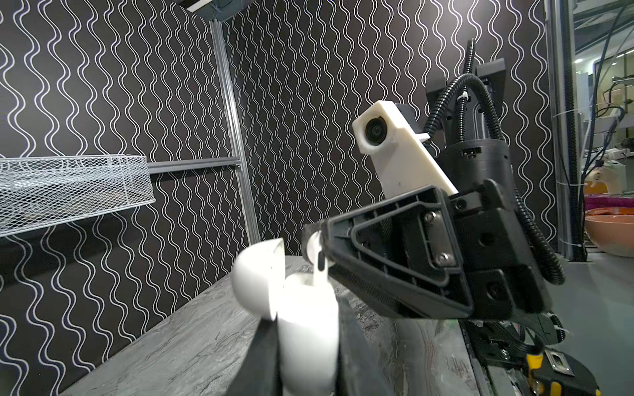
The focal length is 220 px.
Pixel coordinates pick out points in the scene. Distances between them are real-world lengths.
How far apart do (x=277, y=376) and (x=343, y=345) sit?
2.2cm

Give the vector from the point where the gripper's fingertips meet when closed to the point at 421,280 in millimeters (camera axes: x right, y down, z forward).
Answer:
(55, -7, 14)

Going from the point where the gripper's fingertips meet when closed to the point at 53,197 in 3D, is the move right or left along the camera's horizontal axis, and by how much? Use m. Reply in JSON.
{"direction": "left", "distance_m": 0.450}

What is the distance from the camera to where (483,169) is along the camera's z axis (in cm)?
18.5

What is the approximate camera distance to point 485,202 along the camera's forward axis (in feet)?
0.404

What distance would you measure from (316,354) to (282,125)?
2.838 ft

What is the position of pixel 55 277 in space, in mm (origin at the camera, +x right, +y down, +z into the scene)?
(-543, 185, 469)

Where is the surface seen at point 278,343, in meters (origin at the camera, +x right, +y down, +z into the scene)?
(-0.011, 0.048, 0.071)

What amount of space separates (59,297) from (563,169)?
1181 millimetres

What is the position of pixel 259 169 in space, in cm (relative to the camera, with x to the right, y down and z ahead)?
(-22.7, -6.6, 96.9)

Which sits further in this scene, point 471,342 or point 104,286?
point 104,286

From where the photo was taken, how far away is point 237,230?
3.117 ft

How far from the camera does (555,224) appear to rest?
0.584 meters

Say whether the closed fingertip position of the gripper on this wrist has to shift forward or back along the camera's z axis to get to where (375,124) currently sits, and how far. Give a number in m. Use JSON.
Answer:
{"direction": "forward", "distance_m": 0.075}

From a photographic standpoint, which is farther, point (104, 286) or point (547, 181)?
point (547, 181)

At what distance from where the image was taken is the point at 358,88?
729 millimetres

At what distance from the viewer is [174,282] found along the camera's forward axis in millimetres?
688

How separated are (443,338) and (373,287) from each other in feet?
1.374

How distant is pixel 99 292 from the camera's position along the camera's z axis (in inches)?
20.80

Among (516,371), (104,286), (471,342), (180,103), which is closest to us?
(516,371)

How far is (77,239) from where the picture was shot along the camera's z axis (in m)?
0.507

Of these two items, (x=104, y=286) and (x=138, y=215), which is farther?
(x=138, y=215)

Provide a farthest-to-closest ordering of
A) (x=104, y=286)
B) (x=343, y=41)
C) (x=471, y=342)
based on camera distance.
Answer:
(x=343, y=41) > (x=104, y=286) > (x=471, y=342)

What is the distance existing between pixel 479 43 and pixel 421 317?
0.741m

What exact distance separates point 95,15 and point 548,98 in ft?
3.887

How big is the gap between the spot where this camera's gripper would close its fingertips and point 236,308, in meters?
0.604

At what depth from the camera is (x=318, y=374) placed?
0.213 feet
